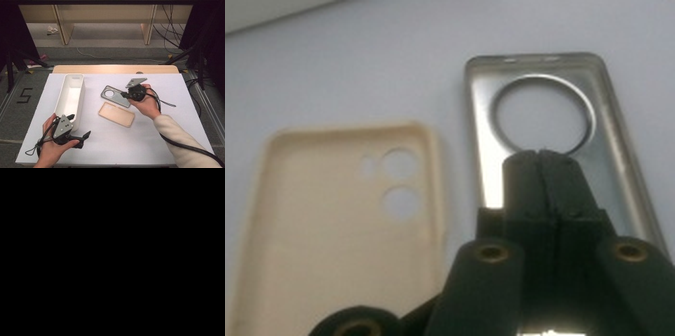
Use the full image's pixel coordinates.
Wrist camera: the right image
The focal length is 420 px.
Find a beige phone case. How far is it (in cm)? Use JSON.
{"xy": [335, 236], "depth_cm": 18.1}
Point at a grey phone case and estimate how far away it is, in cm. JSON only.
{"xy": [551, 131], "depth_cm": 22.4}
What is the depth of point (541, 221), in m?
0.078
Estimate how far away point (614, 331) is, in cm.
6.4
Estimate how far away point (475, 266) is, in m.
0.066
